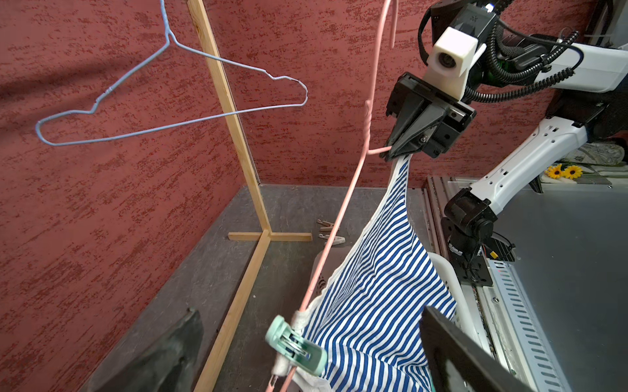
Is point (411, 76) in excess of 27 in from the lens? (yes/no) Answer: No.
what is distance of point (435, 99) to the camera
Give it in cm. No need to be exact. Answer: 26 cm.
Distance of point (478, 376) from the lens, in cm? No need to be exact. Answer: 6 cm.
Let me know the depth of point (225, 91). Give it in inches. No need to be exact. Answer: 18 in.
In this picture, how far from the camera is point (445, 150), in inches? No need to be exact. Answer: 12 in.
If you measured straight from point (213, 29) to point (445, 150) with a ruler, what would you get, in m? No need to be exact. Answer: 0.80 m.
